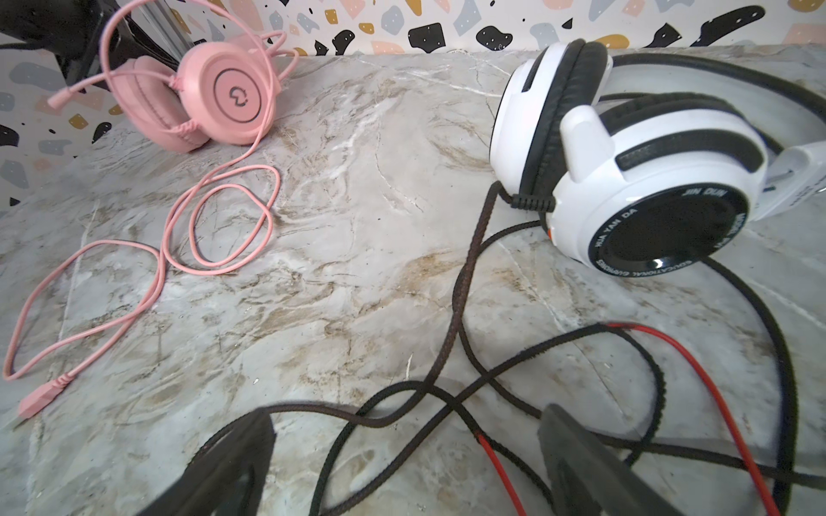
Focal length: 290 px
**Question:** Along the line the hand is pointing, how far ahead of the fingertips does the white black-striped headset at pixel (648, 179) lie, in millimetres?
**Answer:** approx. 71 mm

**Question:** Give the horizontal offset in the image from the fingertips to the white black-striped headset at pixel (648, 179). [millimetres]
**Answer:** right by 113 mm

